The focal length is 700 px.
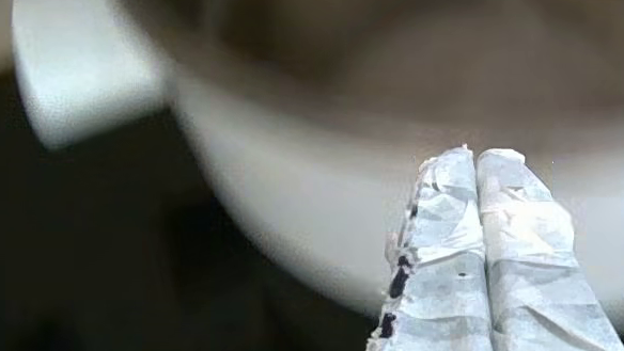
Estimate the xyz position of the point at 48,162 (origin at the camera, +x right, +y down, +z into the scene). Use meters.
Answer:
(-0.128, -0.006, 0.367)

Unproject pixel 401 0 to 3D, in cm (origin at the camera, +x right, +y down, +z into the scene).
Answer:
(4.9, -9.4, 37.5)

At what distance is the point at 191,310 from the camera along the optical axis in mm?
298

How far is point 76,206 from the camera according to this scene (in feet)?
1.13

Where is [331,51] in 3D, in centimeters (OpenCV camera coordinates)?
(1.2, -6.4, 36.4)

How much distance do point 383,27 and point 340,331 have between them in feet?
0.56

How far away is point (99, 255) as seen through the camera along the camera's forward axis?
0.33m

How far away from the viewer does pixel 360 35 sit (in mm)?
369

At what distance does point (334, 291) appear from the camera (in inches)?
11.13

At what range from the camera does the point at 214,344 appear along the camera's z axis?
0.29m

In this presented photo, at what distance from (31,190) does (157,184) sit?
0.207ft

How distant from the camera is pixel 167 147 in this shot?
357 millimetres

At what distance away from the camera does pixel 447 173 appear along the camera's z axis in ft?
0.40

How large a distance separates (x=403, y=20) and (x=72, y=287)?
0.21 metres

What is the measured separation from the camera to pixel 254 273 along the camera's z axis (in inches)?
11.94

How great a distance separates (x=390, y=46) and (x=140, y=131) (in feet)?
0.44
